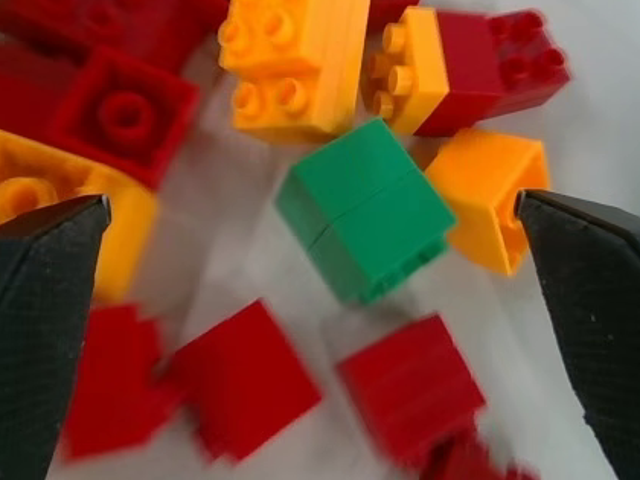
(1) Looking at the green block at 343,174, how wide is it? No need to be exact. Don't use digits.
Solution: Sixteen millimetres
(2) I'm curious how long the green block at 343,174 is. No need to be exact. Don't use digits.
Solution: Thirty-five millimetres
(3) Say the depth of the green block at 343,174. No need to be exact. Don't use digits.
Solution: One hundred forty-three millimetres
